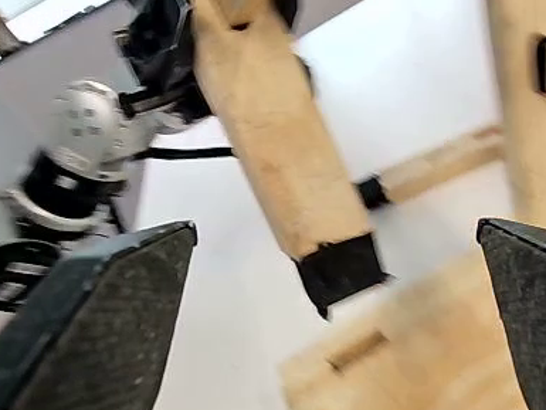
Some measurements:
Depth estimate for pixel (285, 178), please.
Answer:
0.176m
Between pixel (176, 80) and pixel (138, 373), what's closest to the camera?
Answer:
pixel (138, 373)
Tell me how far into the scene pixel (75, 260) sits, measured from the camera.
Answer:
0.072m
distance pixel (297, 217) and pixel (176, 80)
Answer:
0.080m
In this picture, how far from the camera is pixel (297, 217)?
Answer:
0.175m
